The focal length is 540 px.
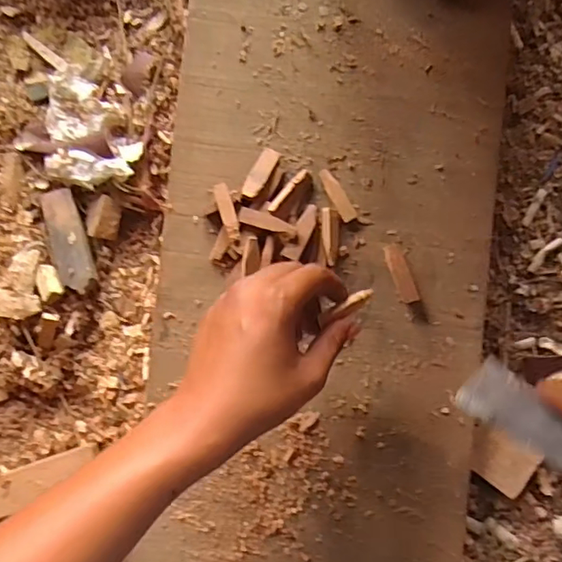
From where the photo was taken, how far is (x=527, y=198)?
0.496m

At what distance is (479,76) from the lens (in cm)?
46.0

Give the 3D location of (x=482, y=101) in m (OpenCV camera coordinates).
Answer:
(0.171, -0.153, 0.458)

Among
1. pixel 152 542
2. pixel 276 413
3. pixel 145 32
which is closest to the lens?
pixel 276 413

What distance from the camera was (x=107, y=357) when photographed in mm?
467

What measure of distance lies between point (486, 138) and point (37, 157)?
1.287 feet

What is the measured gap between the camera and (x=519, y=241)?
0.494m

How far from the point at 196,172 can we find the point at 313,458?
0.255 metres

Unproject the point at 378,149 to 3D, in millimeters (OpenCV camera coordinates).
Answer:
(82, -111, 454)

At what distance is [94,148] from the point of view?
0.455 meters

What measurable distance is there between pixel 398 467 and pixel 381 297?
14.2 centimetres

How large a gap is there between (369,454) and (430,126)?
28.0 cm

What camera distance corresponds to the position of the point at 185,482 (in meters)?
0.298

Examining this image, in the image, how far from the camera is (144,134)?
46.2 cm

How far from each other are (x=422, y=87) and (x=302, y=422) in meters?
0.298

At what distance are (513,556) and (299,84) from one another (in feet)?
1.509

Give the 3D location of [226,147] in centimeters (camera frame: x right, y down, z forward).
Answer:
(-4.5, -11.1, 44.7)

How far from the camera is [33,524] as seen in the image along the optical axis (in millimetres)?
273

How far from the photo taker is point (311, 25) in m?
0.455

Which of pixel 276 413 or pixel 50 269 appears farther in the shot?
pixel 50 269

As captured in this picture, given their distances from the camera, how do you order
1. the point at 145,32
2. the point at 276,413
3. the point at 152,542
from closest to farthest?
1. the point at 276,413
2. the point at 152,542
3. the point at 145,32

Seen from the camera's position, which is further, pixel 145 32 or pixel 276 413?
pixel 145 32

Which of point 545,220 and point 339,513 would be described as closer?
point 339,513
